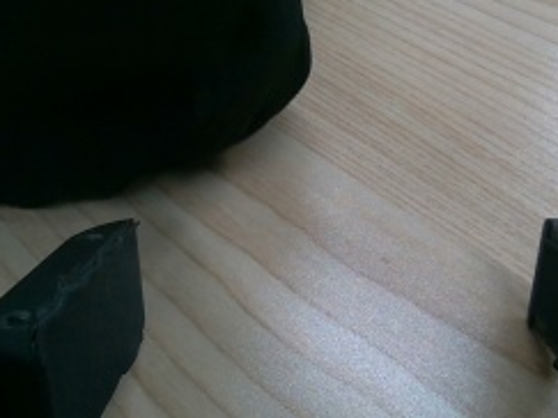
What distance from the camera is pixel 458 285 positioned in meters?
0.104

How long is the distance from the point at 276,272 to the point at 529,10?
0.367ft

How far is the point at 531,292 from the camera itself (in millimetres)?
94

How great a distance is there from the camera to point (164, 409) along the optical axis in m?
0.094

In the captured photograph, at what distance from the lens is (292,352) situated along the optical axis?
3.88 inches

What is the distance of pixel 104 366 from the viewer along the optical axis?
2.87 inches

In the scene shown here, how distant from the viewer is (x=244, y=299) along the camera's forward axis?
0.105m

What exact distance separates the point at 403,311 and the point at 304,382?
2.5 centimetres

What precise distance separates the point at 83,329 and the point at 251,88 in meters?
0.047

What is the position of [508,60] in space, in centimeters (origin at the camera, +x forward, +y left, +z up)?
(13.7, -6.4, 4.1)

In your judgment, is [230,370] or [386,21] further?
[386,21]

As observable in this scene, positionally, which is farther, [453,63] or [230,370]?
[453,63]

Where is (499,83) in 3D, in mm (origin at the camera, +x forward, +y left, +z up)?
(132, -59, 34)

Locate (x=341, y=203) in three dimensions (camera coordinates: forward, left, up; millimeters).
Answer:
(116, -14, 1)

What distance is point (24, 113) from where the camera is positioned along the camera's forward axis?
117mm

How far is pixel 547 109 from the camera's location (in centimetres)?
12.8

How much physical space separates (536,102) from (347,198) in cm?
5.9

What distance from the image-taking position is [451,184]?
11.7 centimetres
